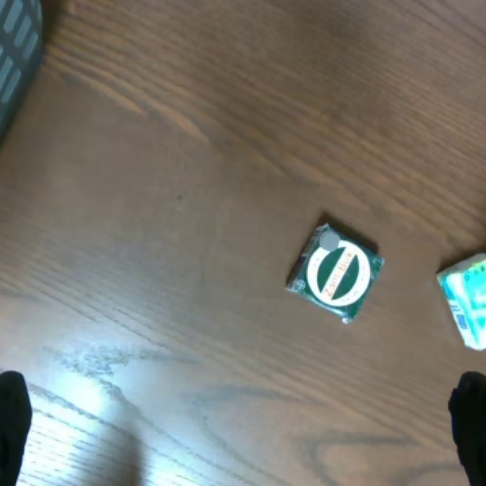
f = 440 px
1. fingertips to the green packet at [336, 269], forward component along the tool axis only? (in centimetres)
25.9 centimetres
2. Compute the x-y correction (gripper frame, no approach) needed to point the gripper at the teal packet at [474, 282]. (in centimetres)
right 21.0 centimetres; down 12.9 centimetres
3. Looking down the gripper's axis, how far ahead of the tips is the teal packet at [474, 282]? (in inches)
10.3 inches
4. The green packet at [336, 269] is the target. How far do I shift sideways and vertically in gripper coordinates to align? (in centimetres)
right 8.5 centimetres; down 11.3 centimetres
